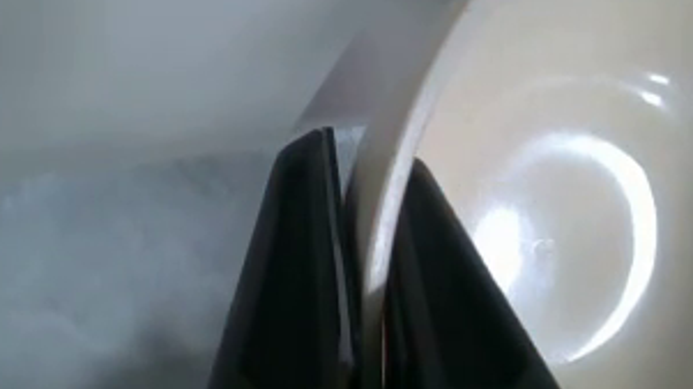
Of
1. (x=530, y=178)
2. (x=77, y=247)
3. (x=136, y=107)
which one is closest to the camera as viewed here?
(x=530, y=178)

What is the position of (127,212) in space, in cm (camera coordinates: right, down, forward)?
(-25.0, 2.1, 83.7)

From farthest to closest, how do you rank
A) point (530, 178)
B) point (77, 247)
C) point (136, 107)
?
point (77, 247) → point (136, 107) → point (530, 178)

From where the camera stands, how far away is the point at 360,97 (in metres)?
0.838

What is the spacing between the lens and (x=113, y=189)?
2.753 feet

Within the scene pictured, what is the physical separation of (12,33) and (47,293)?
42.5 centimetres

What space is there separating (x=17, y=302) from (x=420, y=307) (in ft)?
2.597

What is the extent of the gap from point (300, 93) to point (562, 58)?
54.6 cm

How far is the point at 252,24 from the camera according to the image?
1.685 ft

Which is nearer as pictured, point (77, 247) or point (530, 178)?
point (530, 178)

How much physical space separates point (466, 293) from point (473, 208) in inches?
2.85

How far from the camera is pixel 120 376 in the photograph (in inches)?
31.58

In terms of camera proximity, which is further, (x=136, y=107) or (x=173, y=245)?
(x=173, y=245)

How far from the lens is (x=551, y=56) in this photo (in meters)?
0.151

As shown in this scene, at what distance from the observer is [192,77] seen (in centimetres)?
58.5

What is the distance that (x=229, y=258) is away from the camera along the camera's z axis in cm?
86.9

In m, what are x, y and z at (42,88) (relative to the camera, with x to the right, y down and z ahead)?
(-0.224, -0.078, 0.536)

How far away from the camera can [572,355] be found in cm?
17.1

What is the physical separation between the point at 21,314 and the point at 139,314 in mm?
125

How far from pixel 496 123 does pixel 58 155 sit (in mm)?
621

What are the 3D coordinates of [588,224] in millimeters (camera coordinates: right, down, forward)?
(54, 7, 170)

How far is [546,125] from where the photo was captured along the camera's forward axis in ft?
0.529
